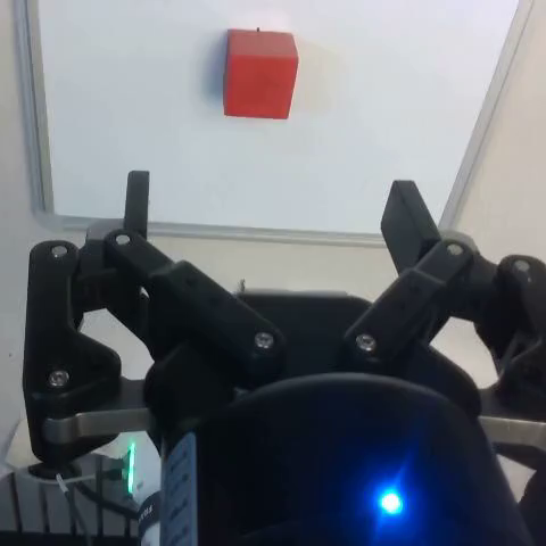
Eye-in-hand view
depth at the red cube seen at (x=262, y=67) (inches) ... 19.8
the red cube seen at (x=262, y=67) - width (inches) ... 2.0
